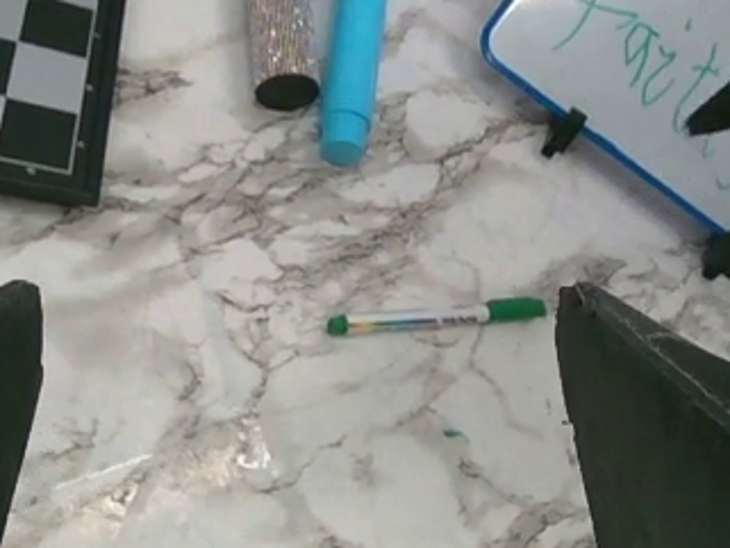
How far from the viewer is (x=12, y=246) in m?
0.41

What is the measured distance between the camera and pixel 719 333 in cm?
61.1

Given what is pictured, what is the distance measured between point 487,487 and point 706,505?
1.283 feet

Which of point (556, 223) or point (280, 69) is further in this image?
point (556, 223)

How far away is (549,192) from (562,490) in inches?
7.83

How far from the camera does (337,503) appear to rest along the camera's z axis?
0.43 metres

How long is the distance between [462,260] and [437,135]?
0.09 m

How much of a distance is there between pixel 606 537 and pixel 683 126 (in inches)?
20.74

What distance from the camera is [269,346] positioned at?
0.45m

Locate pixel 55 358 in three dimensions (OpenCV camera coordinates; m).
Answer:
(-0.140, 0.037, 0.402)

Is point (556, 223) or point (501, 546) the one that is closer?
point (501, 546)

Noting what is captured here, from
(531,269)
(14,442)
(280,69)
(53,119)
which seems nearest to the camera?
(14,442)

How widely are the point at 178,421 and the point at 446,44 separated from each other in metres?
0.34

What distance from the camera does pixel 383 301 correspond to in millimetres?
497

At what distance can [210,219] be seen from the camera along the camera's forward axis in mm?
469

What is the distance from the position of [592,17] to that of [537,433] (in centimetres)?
28.0

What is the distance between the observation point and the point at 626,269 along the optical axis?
59.7cm

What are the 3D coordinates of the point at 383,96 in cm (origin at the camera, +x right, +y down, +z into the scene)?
(1.1, -11.5, 56.7)

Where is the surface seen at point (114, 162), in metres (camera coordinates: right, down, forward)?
(-0.131, -0.058, 0.458)

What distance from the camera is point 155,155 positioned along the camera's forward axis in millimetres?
472

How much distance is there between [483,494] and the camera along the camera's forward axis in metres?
0.47

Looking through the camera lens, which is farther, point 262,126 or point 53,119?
point 262,126

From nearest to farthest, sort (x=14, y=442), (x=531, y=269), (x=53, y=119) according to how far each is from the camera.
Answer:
(x=14, y=442)
(x=53, y=119)
(x=531, y=269)
